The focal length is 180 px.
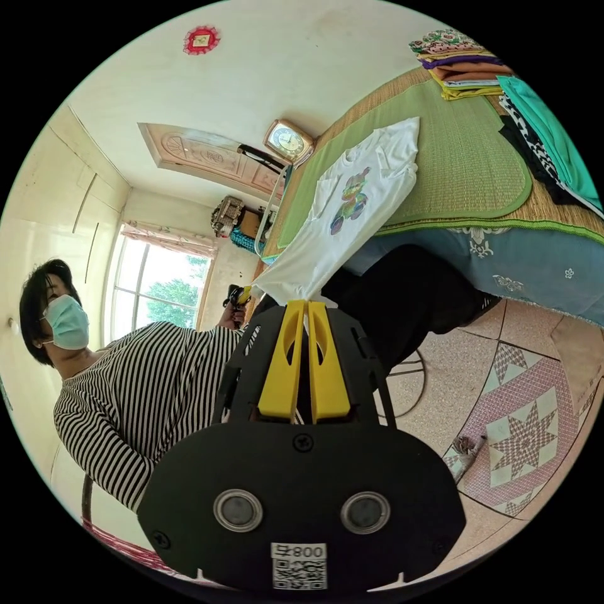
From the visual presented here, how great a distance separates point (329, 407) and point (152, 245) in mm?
4475

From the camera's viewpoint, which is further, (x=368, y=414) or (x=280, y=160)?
(x=280, y=160)

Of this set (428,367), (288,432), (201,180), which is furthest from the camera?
(201,180)

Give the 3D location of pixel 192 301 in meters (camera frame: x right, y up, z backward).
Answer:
(-2.517, 0.134, -3.701)

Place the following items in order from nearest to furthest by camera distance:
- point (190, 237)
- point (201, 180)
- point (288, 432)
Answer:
point (288, 432)
point (201, 180)
point (190, 237)

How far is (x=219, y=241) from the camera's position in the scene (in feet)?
11.61

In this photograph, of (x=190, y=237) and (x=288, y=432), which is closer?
(x=288, y=432)

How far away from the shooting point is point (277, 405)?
6.1cm

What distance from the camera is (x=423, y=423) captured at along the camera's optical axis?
73.0cm

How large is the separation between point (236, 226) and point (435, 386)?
3.55 m

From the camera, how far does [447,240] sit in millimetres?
319

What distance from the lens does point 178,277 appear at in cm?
343.2

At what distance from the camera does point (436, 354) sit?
795mm

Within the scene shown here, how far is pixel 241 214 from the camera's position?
296.4 centimetres

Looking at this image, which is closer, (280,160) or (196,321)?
(280,160)

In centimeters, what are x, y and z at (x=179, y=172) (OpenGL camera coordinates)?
(-200.0, 223.2, -199.7)

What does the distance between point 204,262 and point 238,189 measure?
183.5 cm

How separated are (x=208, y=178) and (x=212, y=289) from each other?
2.32 m

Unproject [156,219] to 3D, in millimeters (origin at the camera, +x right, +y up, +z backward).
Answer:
(-3140, 1914, -2807)

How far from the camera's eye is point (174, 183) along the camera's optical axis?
92.63 inches

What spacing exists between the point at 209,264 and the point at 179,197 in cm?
173.1

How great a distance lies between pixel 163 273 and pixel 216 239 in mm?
1466

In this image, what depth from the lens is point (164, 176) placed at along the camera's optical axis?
209.4 centimetres
